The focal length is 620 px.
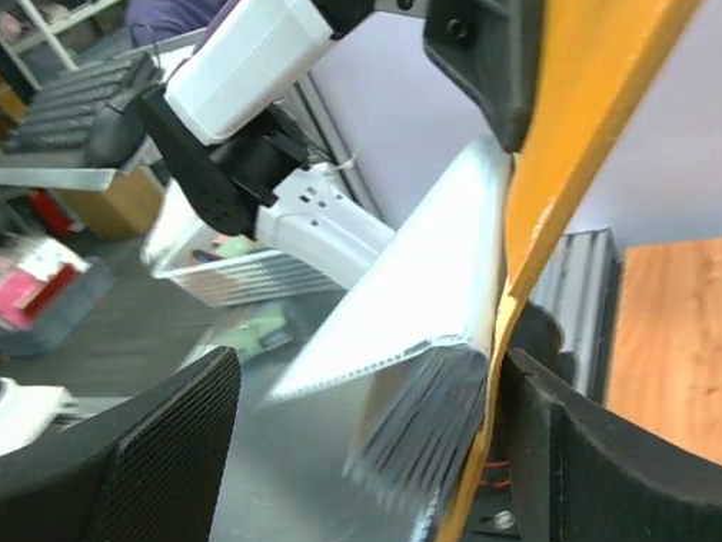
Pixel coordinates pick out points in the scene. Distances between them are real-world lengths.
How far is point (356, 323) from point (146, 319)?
10.285ft

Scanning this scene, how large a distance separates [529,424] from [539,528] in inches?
0.73

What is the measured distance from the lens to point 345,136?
789 millimetres

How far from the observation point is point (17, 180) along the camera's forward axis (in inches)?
28.72

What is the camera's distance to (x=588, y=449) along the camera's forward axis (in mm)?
83

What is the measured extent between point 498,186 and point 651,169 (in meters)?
0.586

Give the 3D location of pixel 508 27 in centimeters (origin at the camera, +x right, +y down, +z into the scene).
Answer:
(3.5, -5.8, 14.6)

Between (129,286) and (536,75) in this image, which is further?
(129,286)

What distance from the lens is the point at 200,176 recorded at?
0.469 meters

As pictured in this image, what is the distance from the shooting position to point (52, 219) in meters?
4.474

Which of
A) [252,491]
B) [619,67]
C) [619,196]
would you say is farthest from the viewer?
[619,196]

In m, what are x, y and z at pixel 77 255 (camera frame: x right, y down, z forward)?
(-1.728, -0.095, 3.852)

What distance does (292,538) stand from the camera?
579mm

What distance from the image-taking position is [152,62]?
0.657 meters

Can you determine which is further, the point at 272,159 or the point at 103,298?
the point at 103,298

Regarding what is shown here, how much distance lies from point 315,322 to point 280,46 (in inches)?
20.65

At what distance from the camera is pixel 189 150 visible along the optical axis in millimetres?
456

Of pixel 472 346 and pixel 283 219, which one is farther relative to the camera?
pixel 283 219

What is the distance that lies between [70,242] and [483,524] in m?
4.372

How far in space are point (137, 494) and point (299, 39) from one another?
0.303 metres

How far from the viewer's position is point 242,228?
48.6 centimetres

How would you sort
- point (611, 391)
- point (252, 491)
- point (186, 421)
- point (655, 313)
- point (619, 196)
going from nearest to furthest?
point (186, 421) < point (611, 391) < point (655, 313) < point (252, 491) < point (619, 196)

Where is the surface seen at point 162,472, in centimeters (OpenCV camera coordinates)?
(-3.2, 3.3, 10.0)
